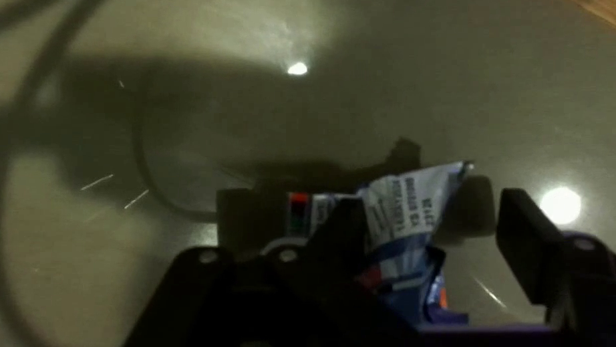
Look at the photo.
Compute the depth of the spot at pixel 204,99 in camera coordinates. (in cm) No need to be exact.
16 cm.
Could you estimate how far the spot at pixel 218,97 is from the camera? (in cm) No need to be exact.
16 cm.
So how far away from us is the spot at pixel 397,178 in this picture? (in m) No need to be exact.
0.15 m.
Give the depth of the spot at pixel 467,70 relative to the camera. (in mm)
164 mm.
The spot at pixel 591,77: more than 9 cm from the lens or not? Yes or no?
Yes.
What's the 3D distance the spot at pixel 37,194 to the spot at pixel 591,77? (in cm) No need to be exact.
19 cm.
